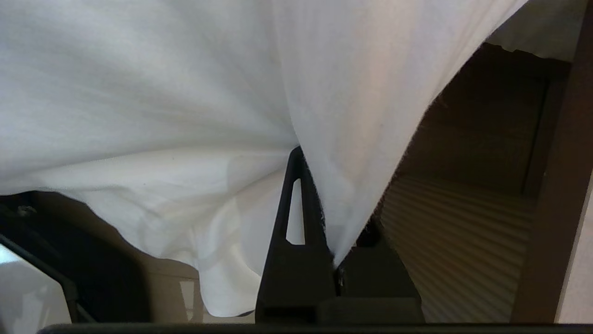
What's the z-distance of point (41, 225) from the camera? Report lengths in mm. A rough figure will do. 409 millimeters
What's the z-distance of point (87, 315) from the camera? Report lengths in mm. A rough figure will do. 377 millimeters
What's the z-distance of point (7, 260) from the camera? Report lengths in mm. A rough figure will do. 335 millimeters
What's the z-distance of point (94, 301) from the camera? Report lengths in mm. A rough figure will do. 395 millimeters
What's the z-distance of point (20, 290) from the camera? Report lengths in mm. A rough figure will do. 343 millimeters
